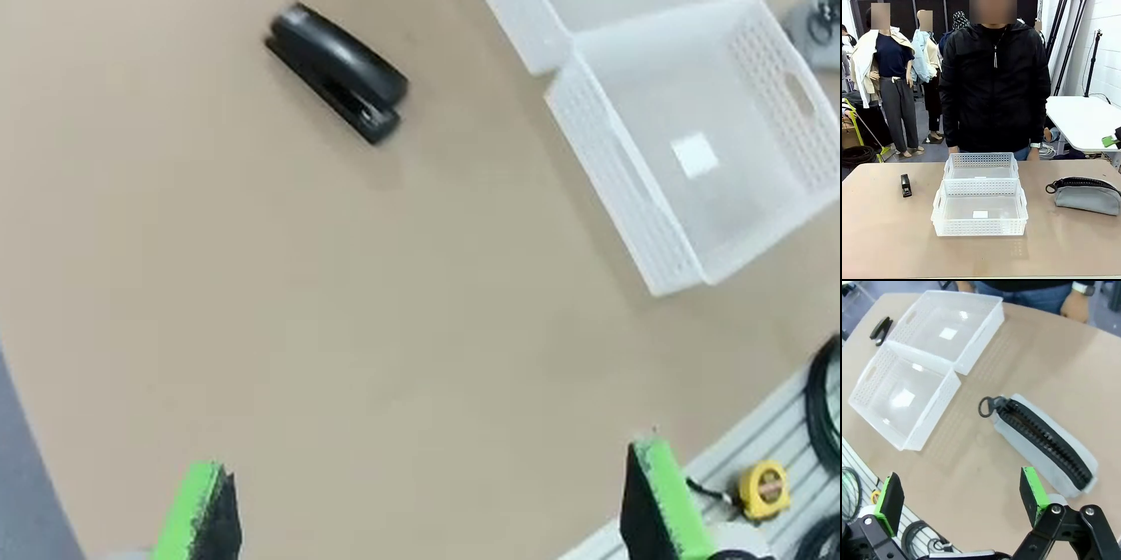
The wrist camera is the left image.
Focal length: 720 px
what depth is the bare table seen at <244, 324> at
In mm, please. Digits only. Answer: 465
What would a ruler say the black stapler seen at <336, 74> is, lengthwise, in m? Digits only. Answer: 0.119
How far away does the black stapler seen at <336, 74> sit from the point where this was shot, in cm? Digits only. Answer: 50.4
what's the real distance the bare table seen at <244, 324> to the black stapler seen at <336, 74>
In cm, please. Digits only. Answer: 18.9
